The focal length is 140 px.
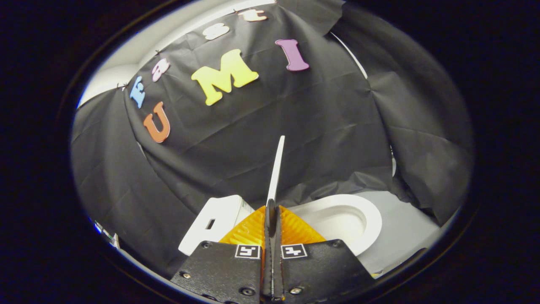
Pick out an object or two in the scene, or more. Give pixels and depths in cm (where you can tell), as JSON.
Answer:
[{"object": "white toilet lid", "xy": [276, 169]}, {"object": "white cistern", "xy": [214, 223], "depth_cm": 39.0}]

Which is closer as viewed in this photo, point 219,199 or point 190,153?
point 219,199

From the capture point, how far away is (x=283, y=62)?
0.675 meters

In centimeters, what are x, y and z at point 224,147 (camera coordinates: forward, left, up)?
(92.3, 35.3, 5.4)

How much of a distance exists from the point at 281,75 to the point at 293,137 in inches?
19.31

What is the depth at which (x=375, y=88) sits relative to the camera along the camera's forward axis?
0.575m

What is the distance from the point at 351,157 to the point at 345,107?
1.453 ft

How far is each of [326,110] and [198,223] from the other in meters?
1.016

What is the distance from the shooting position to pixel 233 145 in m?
0.922

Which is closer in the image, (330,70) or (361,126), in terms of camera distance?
(330,70)

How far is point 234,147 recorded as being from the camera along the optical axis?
92.9 cm

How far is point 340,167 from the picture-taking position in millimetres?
1009

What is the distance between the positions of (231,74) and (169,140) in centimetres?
75.9

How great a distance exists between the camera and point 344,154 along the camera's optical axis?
0.957 m

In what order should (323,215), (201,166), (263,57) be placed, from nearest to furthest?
(323,215), (263,57), (201,166)

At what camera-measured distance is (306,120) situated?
872 mm

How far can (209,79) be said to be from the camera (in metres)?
0.699

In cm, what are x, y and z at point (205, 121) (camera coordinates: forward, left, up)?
(83.2, 47.5, 25.7)
